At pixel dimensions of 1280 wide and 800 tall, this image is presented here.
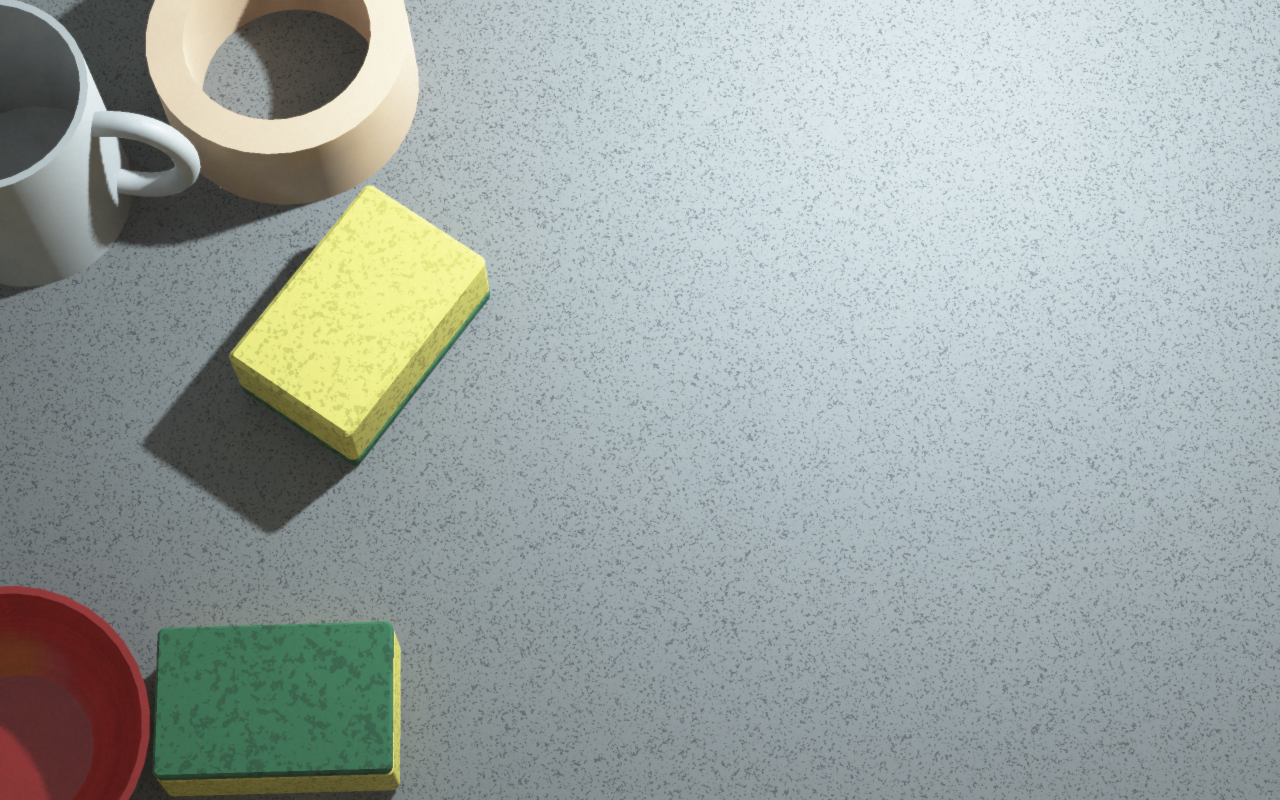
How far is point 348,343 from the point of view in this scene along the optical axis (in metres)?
1.083

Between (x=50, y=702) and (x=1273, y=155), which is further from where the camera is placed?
(x=1273, y=155)

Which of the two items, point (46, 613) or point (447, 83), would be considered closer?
point (46, 613)

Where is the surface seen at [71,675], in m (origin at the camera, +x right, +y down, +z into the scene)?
(-0.219, 0.106, 1.067)

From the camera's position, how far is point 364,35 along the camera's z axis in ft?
3.833

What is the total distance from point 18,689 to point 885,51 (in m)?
0.439

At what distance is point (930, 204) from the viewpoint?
113.9cm

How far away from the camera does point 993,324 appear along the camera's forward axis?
1.120 metres

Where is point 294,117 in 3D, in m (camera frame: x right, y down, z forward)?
(-0.137, -0.112, 1.105)

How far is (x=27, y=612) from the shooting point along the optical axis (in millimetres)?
1059

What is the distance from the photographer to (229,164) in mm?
1117

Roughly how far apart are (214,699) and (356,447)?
0.381 ft

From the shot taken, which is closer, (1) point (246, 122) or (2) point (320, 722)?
(2) point (320, 722)

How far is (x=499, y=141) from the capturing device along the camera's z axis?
1.153 metres

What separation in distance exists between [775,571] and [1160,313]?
191 mm

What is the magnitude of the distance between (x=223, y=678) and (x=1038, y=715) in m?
0.310

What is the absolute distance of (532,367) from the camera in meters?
1.117
